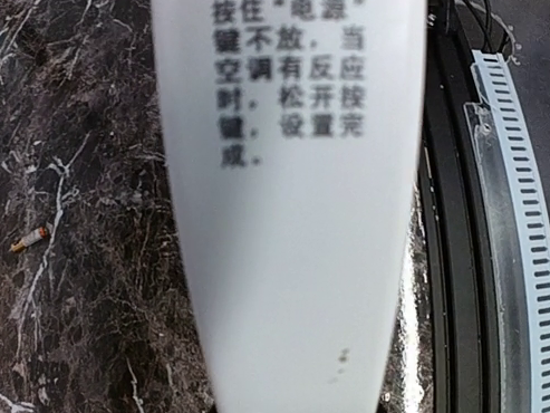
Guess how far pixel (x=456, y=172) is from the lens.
about 0.310 m

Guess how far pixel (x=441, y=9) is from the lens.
about 0.368 m

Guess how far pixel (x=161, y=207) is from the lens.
about 0.320 m

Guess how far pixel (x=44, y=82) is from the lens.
about 0.382 m

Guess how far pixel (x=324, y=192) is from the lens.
about 0.042 m

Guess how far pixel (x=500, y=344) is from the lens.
about 0.258 m

